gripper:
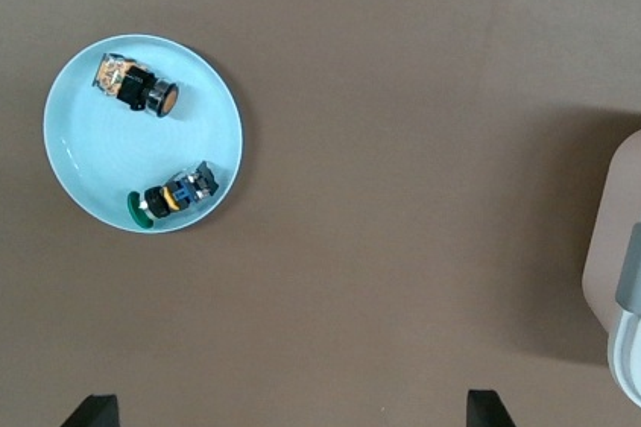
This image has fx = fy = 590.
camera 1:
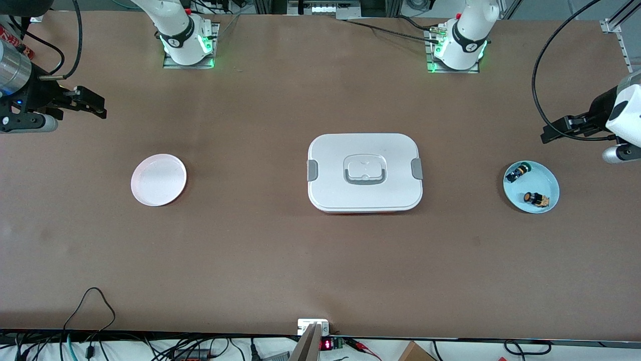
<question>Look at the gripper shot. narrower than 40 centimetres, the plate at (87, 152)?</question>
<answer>Yes</answer>
